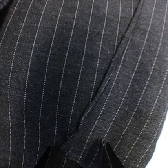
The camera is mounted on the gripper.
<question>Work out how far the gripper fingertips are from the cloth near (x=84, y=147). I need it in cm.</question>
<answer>1.4 cm.</answer>
